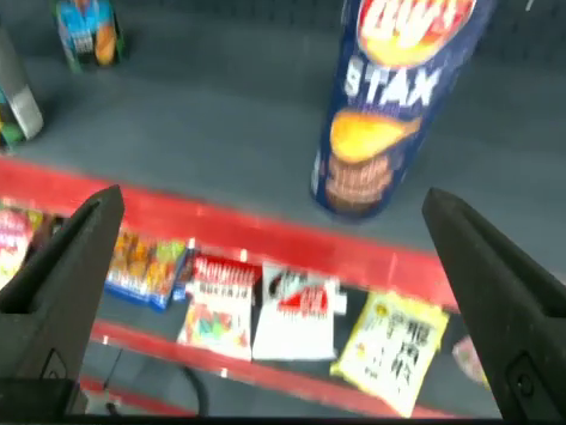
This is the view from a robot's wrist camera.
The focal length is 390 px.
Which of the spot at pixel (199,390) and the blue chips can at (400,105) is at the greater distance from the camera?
spot at pixel (199,390)
